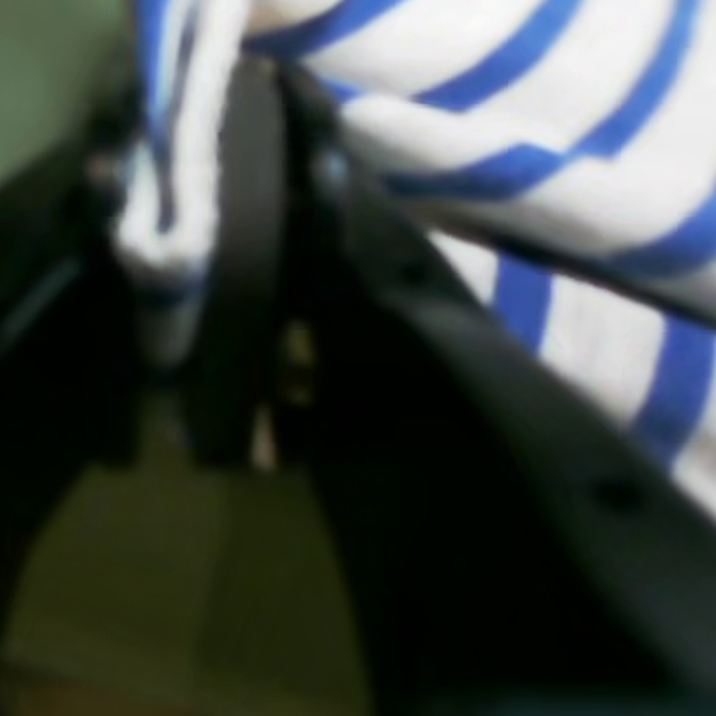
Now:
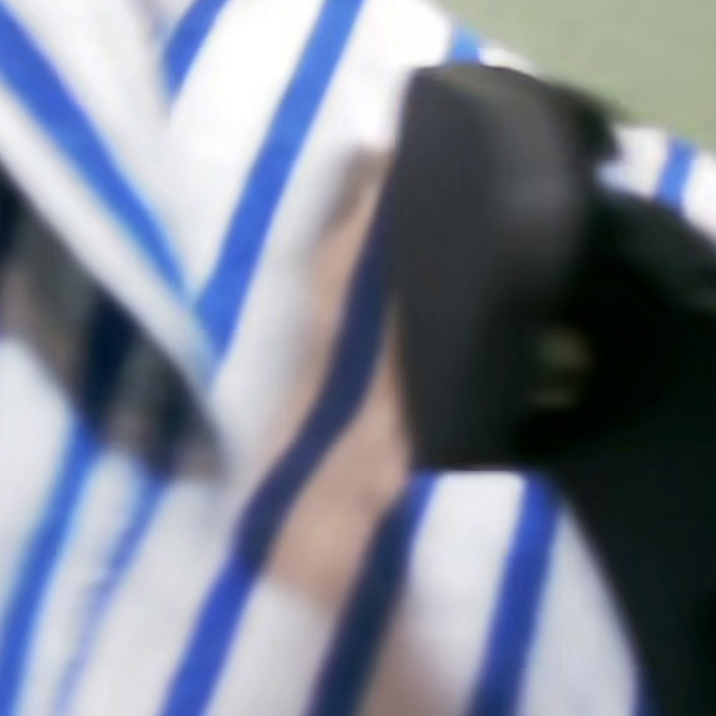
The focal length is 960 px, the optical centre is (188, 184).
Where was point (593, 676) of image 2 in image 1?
out of view
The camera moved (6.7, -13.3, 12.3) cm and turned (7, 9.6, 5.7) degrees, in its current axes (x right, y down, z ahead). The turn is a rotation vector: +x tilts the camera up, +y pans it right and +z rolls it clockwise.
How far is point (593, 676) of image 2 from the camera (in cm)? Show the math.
Same point in image 1: out of view, so can't triangulate
Depth ~ 12.6 cm
